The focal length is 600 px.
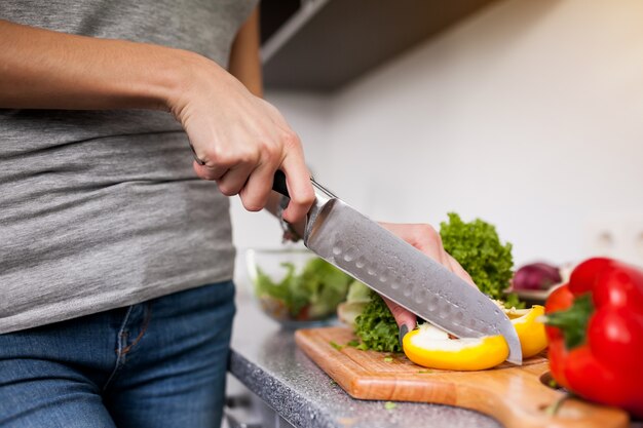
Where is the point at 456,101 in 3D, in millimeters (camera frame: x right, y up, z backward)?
(389, 325, -1722)

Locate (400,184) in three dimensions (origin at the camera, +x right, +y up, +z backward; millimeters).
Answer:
(273, 104, -2080)

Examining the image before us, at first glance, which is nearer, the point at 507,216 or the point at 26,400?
the point at 26,400

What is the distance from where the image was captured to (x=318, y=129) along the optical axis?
103 inches

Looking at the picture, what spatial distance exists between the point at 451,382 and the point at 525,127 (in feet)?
3.30

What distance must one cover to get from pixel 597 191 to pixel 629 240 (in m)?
0.12

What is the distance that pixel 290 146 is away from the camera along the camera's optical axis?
647 mm

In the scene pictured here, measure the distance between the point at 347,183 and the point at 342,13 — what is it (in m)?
0.97

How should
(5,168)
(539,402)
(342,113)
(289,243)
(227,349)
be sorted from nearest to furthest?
1. (539,402)
2. (5,168)
3. (227,349)
4. (289,243)
5. (342,113)

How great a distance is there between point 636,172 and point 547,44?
0.38 meters

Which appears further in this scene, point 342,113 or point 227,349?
point 342,113

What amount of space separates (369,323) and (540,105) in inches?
34.6

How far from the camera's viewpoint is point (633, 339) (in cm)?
48

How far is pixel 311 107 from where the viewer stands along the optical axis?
258 centimetres

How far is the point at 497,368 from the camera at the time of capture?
0.67 meters

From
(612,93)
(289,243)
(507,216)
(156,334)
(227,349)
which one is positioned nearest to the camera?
(156,334)

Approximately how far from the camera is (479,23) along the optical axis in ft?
5.31

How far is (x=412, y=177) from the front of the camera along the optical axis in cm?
199

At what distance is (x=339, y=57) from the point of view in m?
2.09

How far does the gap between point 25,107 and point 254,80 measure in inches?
19.7

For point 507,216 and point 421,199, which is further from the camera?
point 421,199

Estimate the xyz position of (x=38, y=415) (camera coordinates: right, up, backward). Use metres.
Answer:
(-0.28, -0.20, -0.60)

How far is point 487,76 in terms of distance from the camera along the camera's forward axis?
1.59m
